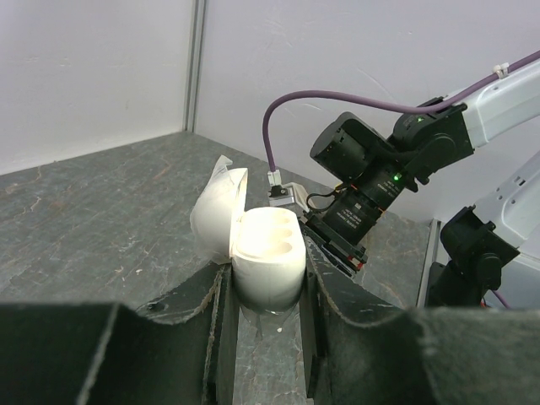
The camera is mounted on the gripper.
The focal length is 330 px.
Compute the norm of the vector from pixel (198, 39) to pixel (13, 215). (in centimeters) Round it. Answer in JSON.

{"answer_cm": 63}

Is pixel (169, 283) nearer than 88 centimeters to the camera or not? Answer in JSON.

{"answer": true}

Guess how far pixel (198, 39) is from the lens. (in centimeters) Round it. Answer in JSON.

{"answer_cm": 88}

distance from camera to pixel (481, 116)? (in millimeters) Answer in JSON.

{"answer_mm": 344}

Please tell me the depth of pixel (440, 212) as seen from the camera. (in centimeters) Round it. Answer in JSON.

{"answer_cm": 77}

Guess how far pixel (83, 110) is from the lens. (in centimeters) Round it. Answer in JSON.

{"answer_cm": 70}

